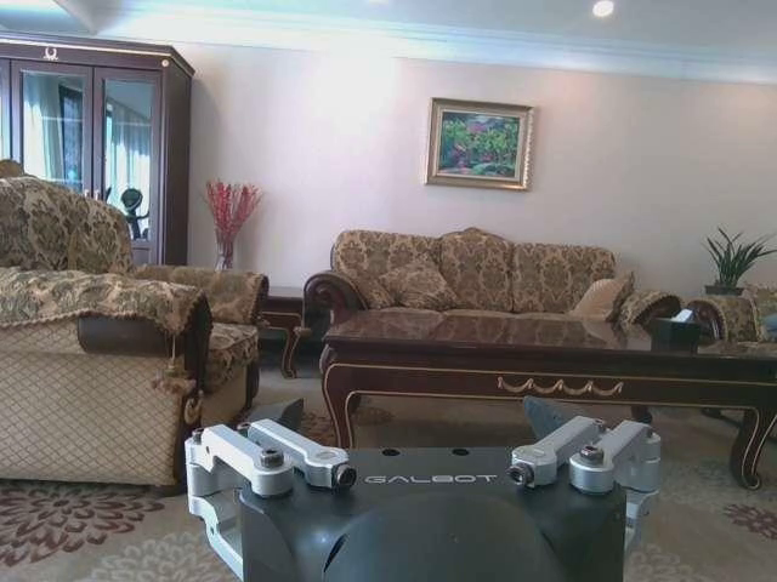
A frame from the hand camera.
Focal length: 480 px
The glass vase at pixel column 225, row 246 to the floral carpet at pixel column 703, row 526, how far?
3.150 m

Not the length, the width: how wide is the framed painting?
0.788 m

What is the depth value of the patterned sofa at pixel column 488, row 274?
3.438 m

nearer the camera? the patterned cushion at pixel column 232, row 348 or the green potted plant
The patterned cushion

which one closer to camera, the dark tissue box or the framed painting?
The dark tissue box

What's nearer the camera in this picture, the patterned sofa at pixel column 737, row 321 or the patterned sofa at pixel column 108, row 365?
The patterned sofa at pixel column 108, row 365

